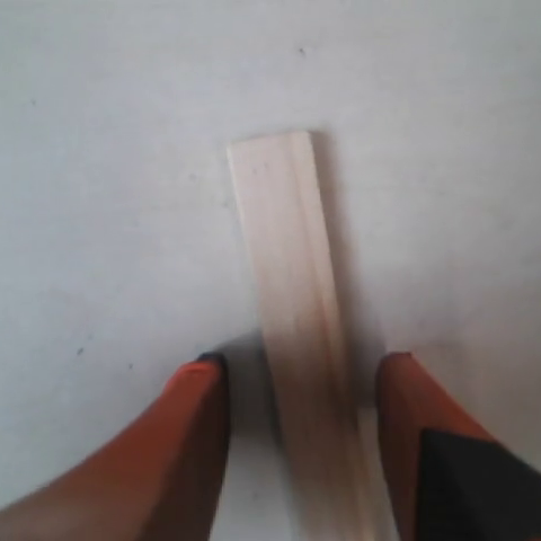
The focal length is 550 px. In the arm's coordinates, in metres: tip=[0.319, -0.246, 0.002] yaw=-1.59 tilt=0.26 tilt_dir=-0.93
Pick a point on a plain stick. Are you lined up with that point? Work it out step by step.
Plain stick: pixel (292, 306)
Spot straight below the gripper: (308, 393)
Error right in the image ~ -0.003 m
Error up in the image ~ 0.019 m
Image right, in the arm's axes = (cos(yaw), sin(yaw)) = (cos(-1.59), sin(-1.59)) = (-0.019, -1.000)
Image up, in the arm's axes = (-sin(yaw), cos(yaw)) = (1.000, -0.019)
Move = error right * image right + error up * image up = -0.003 * (-0.019, -1.000) + 0.019 * (1.000, -0.019) = (0.019, 0.003) m
Goal = tip + move = (0.319, -0.246) + (0.019, 0.003) = (0.338, -0.243) m
Length of the move = sqrt(0.019**2 + 0.003**2) = 0.019 m
Lined up (within 0.02 m)? 0.019 < 0.02, so yes
